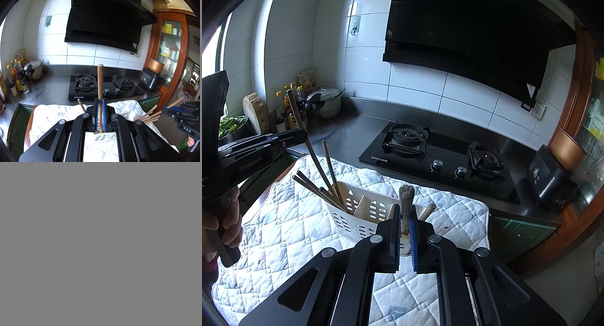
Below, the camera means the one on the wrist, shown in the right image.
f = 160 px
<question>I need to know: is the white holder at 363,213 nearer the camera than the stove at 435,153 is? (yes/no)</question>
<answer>Yes.</answer>
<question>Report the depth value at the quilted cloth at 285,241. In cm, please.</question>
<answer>About 29.2 cm.</answer>
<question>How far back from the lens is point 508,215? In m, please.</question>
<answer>About 0.509 m.</answer>
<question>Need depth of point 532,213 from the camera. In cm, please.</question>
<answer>About 50.5 cm.</answer>
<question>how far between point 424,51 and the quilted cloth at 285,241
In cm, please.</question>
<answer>About 96.8 cm.</answer>
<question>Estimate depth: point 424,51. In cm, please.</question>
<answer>About 61.8 cm.</answer>
